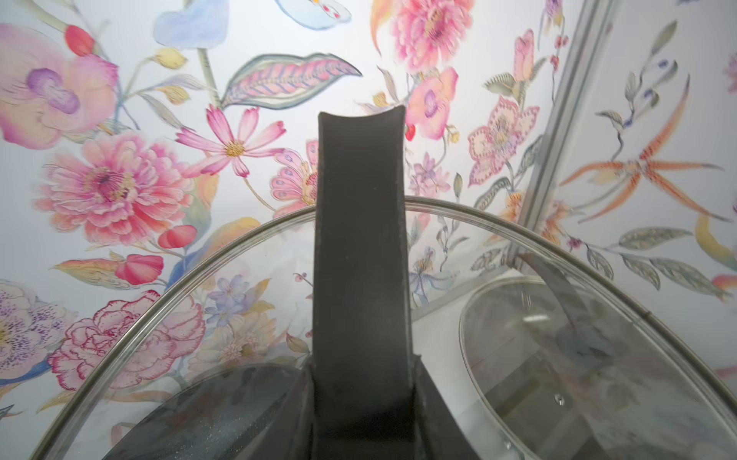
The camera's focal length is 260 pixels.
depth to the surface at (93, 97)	222 millimetres.
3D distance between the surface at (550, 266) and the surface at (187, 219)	351 millimetres.
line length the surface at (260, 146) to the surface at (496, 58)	376 millimetres.
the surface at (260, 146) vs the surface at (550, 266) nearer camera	The surface at (550, 266).
